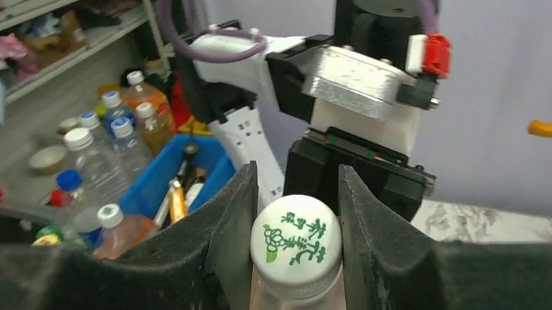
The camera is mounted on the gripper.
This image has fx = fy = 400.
Q1. If a spotlight sweeping sideways lit the orange bottle at pixel column 139, row 93 first and then the white cap at pixel column 296, row 245, which way was it moving, left or right?
1) left
2) right
A1. 2) right

Q2. Sweeping your gaze from the left side of the picture, which of the white cap at pixel column 296, row 245 or the orange bottle at pixel column 139, row 93 would you notice later?
1) the orange bottle
2) the white cap
A2. 2) the white cap

Q3. Which wording, farther from or closer to, turns 'the white cap at pixel column 296, row 245 is ___ the lens than the orange bottle at pixel column 139, row 93' into an incorrect statement?
1) closer to
2) farther from
A3. 2) farther from

Q4. Would a line sliding down from the top of the photo reach the orange bottle at pixel column 139, row 93 before the white cap at pixel column 296, row 245?
1) no
2) yes
A4. 2) yes

